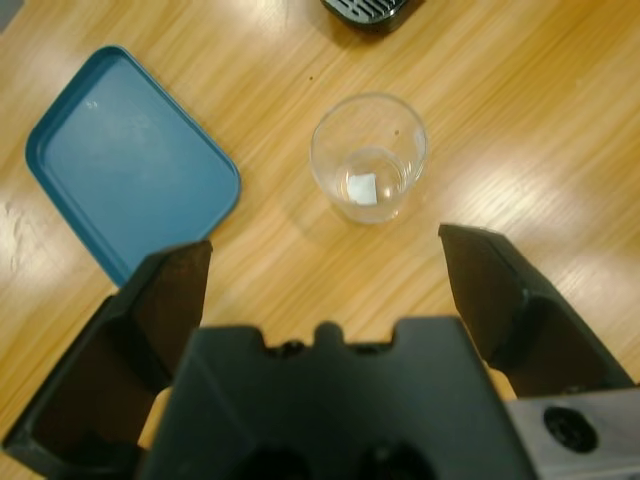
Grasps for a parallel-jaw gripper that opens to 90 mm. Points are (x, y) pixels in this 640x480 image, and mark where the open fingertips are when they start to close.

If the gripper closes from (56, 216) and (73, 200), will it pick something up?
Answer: Yes

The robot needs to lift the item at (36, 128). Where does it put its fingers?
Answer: [[62, 84], [81, 108]]

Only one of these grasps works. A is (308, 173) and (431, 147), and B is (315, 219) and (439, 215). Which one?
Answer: A

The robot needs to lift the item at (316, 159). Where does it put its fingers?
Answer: [[307, 175], [433, 153]]

